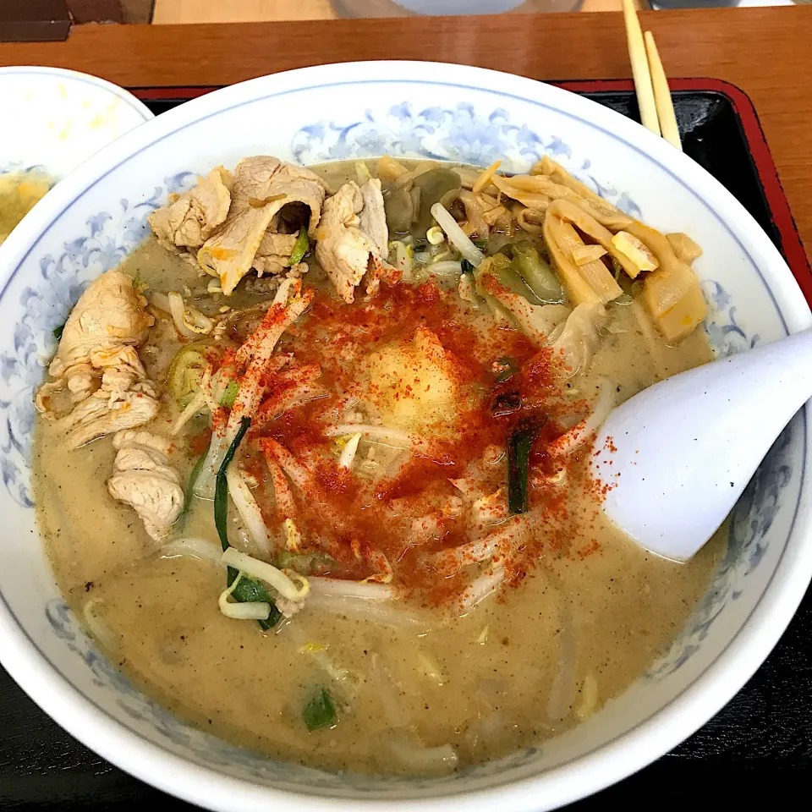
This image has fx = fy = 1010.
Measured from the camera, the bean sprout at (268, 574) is 24.9 centimetres away.
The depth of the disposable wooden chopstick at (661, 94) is 32.8 centimetres.
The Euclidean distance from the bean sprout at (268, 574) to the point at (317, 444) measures 4.3 centimetres.
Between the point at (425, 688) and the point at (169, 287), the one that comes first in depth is the point at (425, 688).
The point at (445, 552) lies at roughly 25.9 centimetres from the camera.
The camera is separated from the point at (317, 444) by 27.7 centimetres.
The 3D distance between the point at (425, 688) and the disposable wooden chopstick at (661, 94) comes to 20.5 centimetres.
